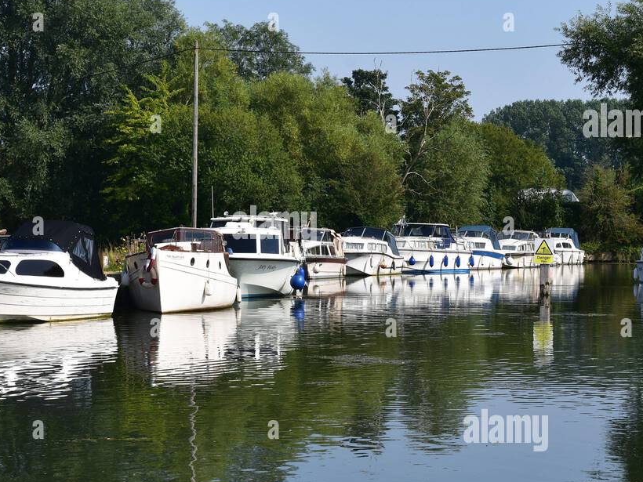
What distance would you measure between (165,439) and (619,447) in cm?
613

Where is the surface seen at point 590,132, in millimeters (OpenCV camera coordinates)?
(11626, -4683, 47164)

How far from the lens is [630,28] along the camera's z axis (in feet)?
150

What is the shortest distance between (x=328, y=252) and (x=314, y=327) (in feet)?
79.3

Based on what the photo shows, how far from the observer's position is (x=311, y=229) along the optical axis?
5437cm

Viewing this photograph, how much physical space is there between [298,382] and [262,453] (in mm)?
6292

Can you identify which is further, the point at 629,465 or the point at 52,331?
the point at 52,331

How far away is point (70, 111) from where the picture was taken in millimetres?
56189

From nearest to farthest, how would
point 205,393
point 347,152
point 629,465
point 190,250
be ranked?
point 629,465 < point 205,393 < point 190,250 < point 347,152

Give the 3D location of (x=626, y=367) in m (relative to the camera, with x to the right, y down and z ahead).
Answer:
(6.31, 2.63, 22.44)

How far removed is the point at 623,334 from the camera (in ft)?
95.2

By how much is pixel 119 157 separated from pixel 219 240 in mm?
17451

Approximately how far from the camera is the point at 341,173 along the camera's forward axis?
6572 cm

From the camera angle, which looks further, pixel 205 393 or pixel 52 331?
pixel 52 331

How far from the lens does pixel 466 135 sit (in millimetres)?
79786

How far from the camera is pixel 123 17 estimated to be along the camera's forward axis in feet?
180

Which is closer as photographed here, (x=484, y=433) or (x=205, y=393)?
(x=484, y=433)

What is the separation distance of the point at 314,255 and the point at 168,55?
14.4 metres

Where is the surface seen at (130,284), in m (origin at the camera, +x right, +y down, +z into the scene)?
(-6.40, 1.47, 35.70)

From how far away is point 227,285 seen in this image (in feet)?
122

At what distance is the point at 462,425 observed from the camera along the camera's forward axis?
15.9 meters

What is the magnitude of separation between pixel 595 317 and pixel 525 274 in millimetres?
36928

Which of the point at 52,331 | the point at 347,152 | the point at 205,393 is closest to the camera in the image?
the point at 205,393
